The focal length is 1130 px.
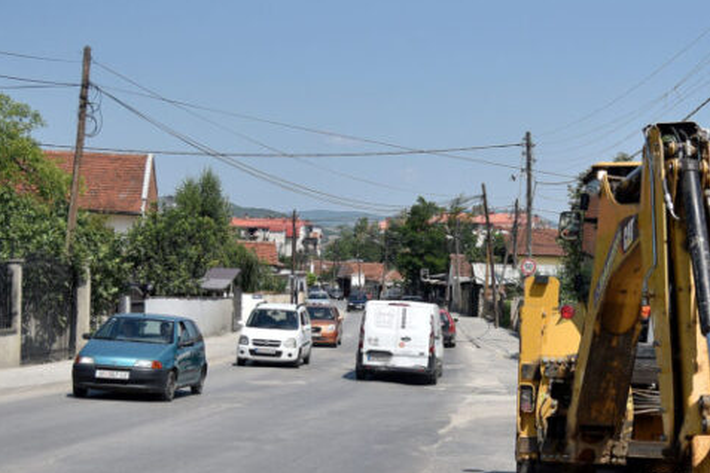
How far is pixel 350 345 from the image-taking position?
45.8 metres

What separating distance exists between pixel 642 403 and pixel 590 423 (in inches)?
41.6

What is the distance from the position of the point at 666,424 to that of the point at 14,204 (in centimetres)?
3386

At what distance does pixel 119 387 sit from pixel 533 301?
11571 millimetres

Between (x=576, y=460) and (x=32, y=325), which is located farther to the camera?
(x=32, y=325)

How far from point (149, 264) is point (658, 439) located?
35923mm

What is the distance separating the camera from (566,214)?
9.64 metres

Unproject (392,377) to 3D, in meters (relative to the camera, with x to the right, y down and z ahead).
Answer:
(0.95, 3.60, 28.94)

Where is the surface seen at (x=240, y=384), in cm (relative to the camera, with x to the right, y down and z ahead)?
(-253, 332, 2563)

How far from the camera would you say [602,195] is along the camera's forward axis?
26.2 feet

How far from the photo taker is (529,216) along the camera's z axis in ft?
169

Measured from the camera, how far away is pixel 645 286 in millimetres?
6835

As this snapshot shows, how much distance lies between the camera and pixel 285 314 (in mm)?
31939

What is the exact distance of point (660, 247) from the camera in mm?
6210

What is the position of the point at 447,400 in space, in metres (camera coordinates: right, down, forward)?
(1.89, 3.37, 23.07)

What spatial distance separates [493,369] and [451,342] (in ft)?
37.2

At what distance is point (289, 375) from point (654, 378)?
63.6ft

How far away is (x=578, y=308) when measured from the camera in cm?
1080

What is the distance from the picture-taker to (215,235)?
47.8 metres
